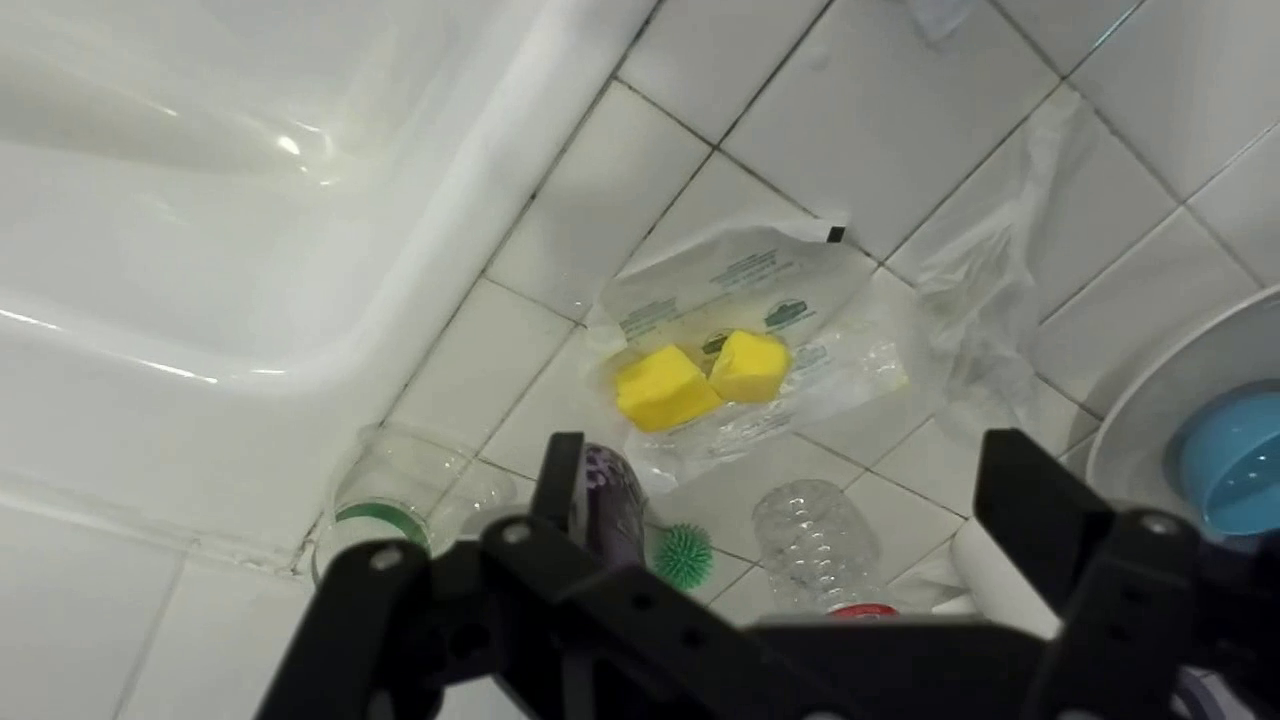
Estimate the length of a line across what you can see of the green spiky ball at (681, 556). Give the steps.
Physical size ≈ 3.6 cm
Opposite edges: (656, 551), (712, 562)
Size in the image = √((712 − 656)² + (562 − 551)²) = 57 px
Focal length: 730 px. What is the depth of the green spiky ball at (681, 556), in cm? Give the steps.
Depth = focal length × physical size / size in the image = 730 × 3.6 / 57 = 46.1 cm
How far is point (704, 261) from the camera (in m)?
0.353
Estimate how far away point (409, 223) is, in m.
0.342
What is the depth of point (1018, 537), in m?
0.143
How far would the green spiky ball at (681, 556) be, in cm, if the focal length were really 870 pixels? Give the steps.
Depth = focal length × physical size / size in the image = 870 × 3.6 / 57 = 54.9 cm
